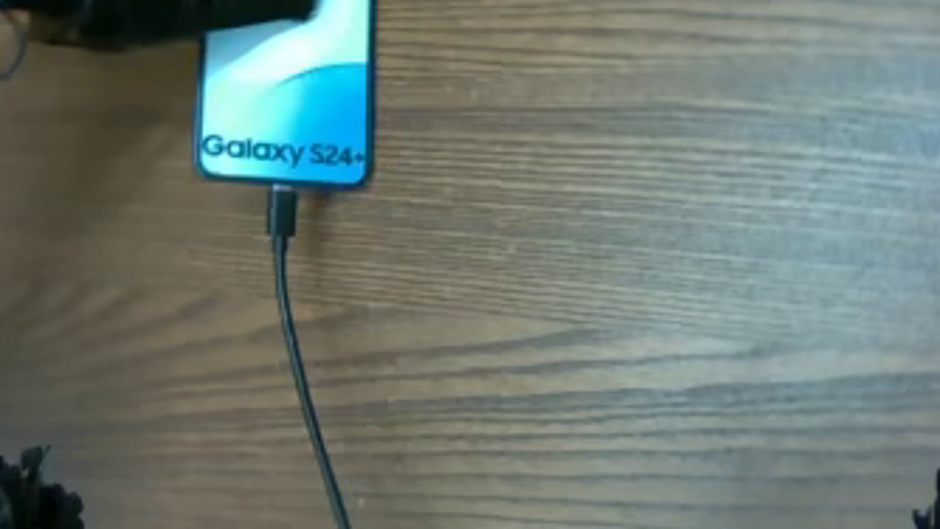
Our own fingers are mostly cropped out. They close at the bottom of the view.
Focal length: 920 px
The sideways correction needed to align the end effector with the phone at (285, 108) is 92 millimeters left.
Ignoring sideways offset, the phone is ahead of the fingertips along the gripper's pointing direction by 299 millimeters.
